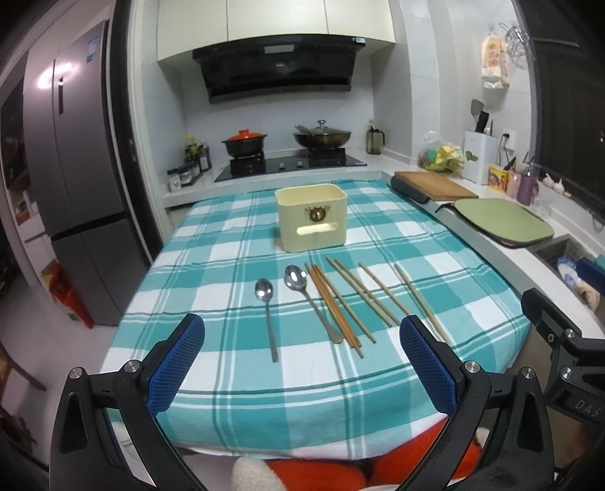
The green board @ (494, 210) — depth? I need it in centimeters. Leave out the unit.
54.0
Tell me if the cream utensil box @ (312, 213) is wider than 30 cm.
no
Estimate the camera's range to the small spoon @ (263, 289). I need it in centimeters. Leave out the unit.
43.2
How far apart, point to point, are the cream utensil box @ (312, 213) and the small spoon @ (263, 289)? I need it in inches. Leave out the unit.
7.8
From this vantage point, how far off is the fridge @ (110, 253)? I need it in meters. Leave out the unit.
0.953
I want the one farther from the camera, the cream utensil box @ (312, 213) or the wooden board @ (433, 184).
wooden board
